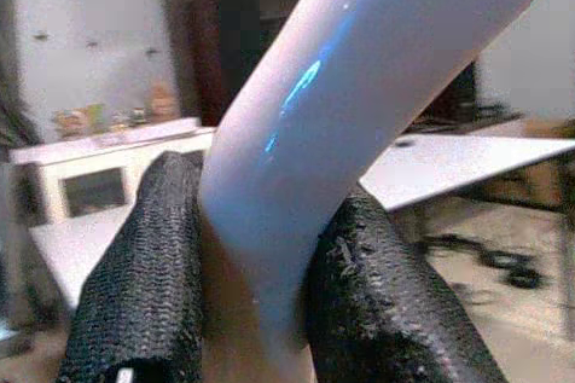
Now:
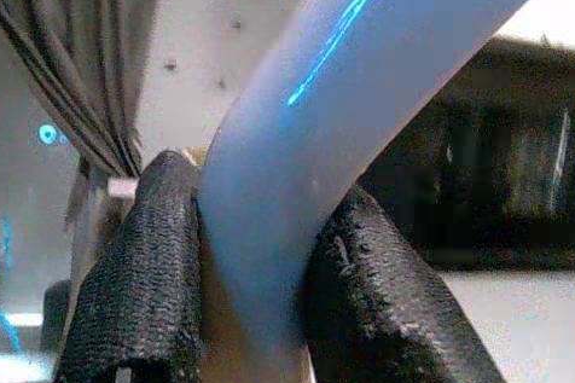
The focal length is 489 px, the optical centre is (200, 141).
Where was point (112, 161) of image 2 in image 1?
[9, 134]
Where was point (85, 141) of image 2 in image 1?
out of view
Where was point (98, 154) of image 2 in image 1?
out of view
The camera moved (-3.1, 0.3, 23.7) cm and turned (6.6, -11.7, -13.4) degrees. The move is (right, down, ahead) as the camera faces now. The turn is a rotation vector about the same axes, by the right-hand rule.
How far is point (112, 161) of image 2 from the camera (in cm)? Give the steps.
Match in image 1: (9, 134)
Lens distortion: small
Without the rotation = (9, 134) rotated by (-6.6, 11.7, 13.4) degrees = (116, 158)
Shift in x = 116 − 112 = 4 px, too small to triangulate
Depth by eye ≈ 133.5 cm
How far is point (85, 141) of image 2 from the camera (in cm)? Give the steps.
Match in image 1: out of view, so can't triangulate
Depth by eye ≈ 131.9 cm
